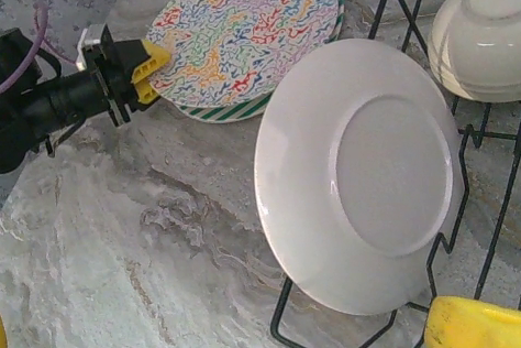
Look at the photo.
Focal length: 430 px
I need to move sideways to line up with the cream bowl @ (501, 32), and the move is 8.4 inches to the right.
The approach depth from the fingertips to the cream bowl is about 9.8 inches.
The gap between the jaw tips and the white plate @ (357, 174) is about 8.4 inches.
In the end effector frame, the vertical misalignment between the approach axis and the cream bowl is 0.9 inches up.
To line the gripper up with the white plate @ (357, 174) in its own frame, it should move 3.8 inches to the right and 2.3 inches down.
